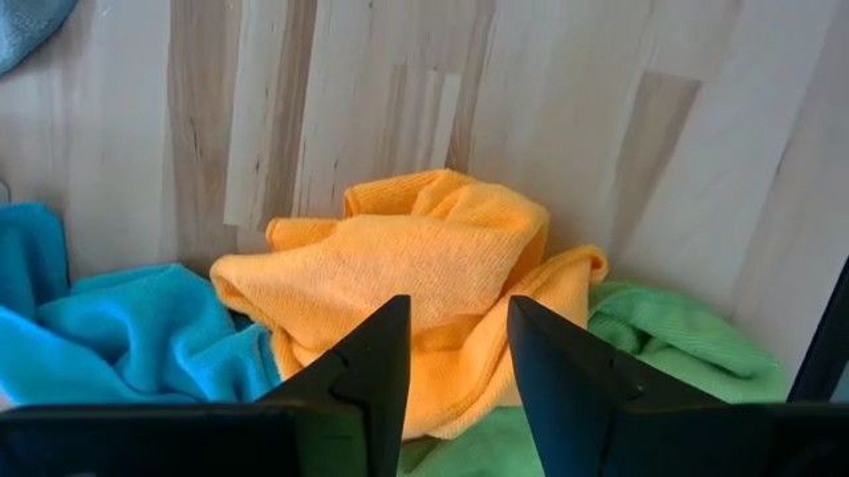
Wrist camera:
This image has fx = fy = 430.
### The gripper should point straight at the light blue towel located at (120, 331). How far must it move in each in-plane direction? Use centimetres. A rough figure will do. Write numbers in words.
left: twenty centimetres and down: nine centimetres

### How far is it, along the gripper's heading, from the fingertips to the crumpled orange towel located at (411, 285)? Use centimetres. A rough figure will do. Write numbers in words.
nine centimetres

### Is the crumpled orange towel located at (411, 285) left or right of the gripper, and by how much? Use centimetres. A rough figure will do. Write numbers in words.
left: two centimetres

### Going 8 centimetres along the direction the fingers point: short of the light blue towel located at (120, 331) still? Yes or no?
yes

